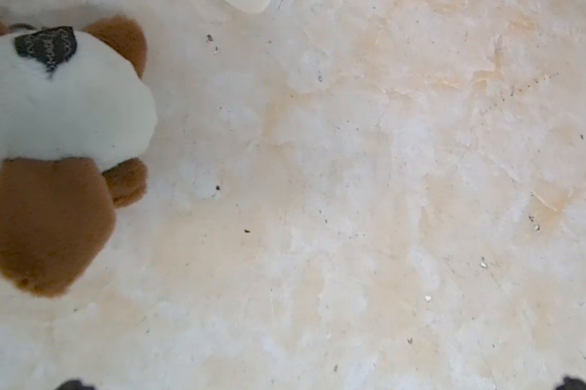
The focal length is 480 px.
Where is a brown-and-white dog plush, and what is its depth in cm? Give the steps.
Position in the image: (37, 100)
Opposite edges: (27, 290), (41, 28)
Size in pixels = √((41 − 27)² + (290 − 28)²) = 262 px
Real size ≈ 8.5 cm
Depth = focal length × real size ÷ size in pixels = 480 × 8.5 ÷ 262 = 15.6 cm
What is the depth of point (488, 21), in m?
0.342
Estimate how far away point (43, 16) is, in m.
0.206
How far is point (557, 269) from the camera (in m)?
0.310
